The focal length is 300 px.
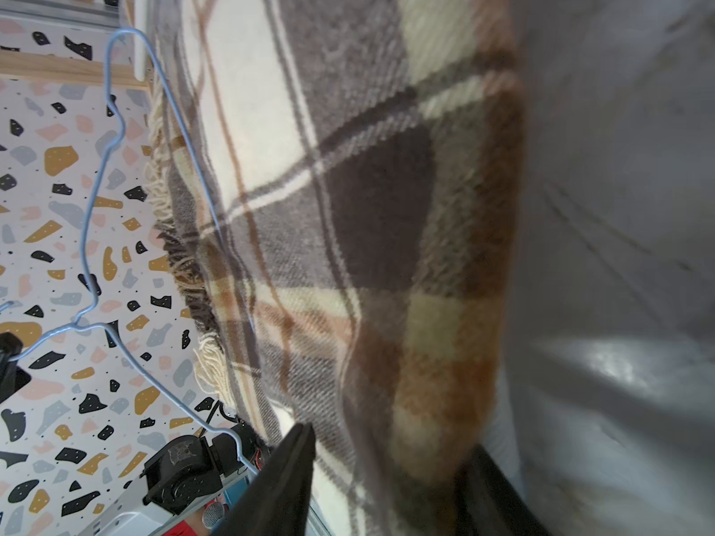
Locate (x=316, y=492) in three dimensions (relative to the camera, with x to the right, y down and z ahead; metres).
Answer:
(-0.022, 0.114, 0.166)

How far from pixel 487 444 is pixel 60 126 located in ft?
2.88

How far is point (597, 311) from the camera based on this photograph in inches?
3.13

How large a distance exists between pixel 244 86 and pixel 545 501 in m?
0.18

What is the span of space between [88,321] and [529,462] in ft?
2.77

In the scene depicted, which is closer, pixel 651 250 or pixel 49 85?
pixel 651 250

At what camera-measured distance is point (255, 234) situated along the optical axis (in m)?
0.16

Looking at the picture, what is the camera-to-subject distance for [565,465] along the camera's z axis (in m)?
0.10

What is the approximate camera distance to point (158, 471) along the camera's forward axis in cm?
47.2

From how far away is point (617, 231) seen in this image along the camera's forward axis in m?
0.07

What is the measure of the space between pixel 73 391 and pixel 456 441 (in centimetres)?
87.4

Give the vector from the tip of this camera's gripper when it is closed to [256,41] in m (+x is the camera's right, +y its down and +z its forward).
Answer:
(-0.040, -0.118, 0.004)

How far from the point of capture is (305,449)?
3.42 inches

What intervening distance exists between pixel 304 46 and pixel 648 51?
0.258 feet

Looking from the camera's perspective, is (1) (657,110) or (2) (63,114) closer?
(1) (657,110)

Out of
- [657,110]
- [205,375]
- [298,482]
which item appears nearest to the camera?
[657,110]

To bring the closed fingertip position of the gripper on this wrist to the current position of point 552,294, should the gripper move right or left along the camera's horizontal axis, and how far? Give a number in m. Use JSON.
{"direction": "right", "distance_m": 0.052}

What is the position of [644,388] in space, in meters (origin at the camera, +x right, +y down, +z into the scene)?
(0.077, 0.030, 0.075)

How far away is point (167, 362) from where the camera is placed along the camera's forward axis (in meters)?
0.76

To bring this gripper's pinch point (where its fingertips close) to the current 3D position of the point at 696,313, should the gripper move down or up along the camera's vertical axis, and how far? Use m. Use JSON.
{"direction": "up", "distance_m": 0.040}

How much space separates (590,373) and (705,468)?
2.9 cm

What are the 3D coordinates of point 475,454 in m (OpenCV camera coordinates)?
(0.030, 0.044, 0.075)

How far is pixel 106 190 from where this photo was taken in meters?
0.68

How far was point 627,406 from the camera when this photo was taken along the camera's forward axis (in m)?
0.08

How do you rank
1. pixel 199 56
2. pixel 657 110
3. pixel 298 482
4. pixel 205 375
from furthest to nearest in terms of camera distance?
pixel 205 375 > pixel 199 56 > pixel 298 482 > pixel 657 110

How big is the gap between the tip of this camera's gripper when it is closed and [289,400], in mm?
101

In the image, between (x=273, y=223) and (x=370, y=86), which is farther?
(x=273, y=223)
